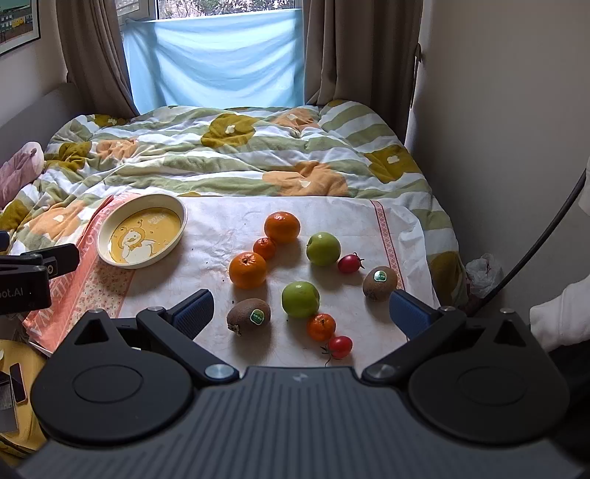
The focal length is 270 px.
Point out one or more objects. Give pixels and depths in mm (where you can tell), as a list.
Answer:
- cloth (229, 221): 521 mm
- white sleeve (561, 321)
- red tomato (349, 264): 428 mm

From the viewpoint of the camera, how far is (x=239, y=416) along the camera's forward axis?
4.3 centimetres

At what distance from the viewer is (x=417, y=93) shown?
4.215 ft

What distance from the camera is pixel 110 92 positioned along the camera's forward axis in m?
1.257

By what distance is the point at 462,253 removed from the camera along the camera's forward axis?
970 millimetres

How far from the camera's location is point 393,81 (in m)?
1.308

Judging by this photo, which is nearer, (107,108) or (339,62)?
(339,62)

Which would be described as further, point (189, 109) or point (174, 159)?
point (189, 109)

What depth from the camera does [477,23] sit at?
650mm

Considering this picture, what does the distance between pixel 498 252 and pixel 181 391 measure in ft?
3.214

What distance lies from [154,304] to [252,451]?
0.418 m

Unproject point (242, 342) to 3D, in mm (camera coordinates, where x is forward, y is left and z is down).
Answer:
(349, 76, 159)

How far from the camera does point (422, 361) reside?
6.2cm

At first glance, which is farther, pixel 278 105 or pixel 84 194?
pixel 278 105

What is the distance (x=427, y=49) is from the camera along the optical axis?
1078 millimetres

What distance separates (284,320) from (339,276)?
0.380 feet

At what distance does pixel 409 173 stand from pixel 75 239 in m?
1.186

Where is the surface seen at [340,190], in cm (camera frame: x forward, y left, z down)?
(87.9, -13.6, -11.8)
